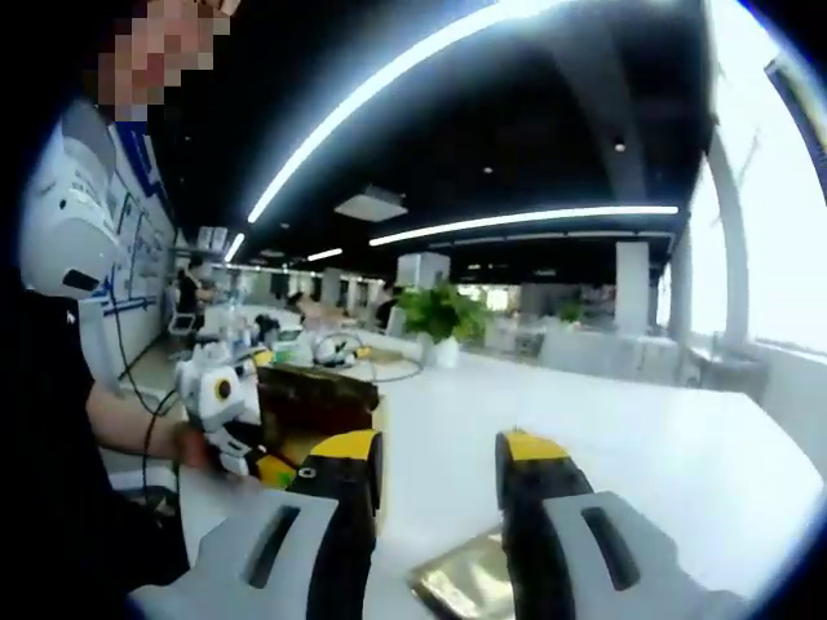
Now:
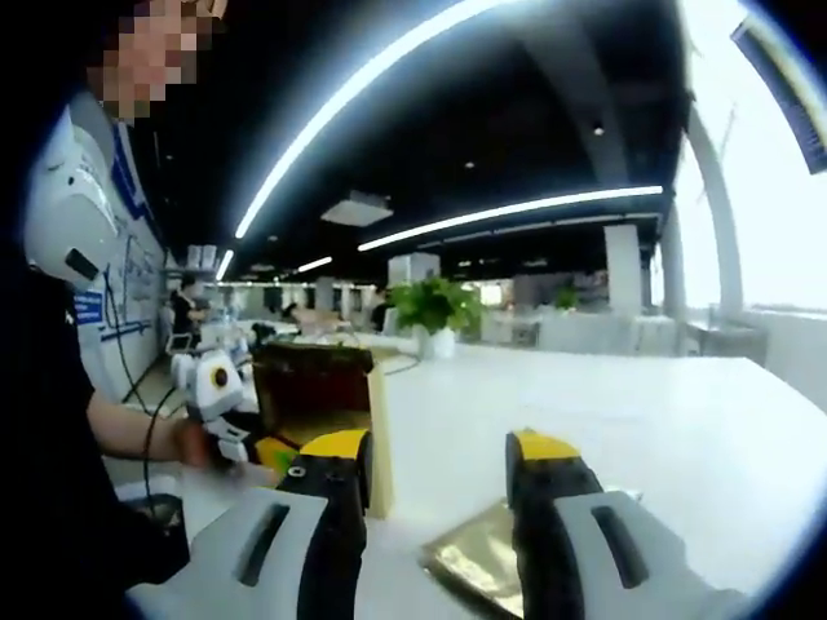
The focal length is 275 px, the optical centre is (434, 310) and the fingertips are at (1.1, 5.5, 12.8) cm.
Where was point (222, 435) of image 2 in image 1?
[224, 448]
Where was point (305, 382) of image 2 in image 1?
[310, 409]
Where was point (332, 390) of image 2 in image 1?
[336, 420]
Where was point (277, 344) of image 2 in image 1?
[283, 367]
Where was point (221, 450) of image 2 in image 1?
[222, 462]
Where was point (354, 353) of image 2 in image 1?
[360, 387]
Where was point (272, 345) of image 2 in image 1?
[278, 369]
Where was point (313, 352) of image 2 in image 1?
[320, 382]
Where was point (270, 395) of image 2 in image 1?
[274, 416]
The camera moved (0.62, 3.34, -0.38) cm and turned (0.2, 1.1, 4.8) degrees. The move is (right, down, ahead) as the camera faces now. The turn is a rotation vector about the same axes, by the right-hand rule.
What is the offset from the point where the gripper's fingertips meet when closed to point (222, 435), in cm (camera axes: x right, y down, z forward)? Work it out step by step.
In image 1: (224, 448)
Lens distortion: too large to triangulate
Estimated depth ≈ 19.2 cm
Right of the camera ≈ -21.2 cm
Down from the camera ≈ 12.6 cm
From the fingertips = (right, down, depth) - fingertips = (-21.2, 12.6, 19.2) - (1.1, 5.5, 12.8) = (-22.3, 7.1, 6.4) cm
Would closing now pinch that exact spot? no
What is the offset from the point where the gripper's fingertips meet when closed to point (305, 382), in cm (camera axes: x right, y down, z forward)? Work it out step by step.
In image 1: (310, 409)
Lens distortion: too large to triangulate
Estimated depth ≈ 20.6 cm
Right of the camera ≈ -10.8 cm
Down from the camera ≈ 6.1 cm
From the fingertips = (right, down, depth) - fingertips = (-10.8, 6.1, 20.6) - (1.1, 5.5, 12.8) = (-11.9, 0.6, 7.8) cm
Would closing now pinch that exact spot? no
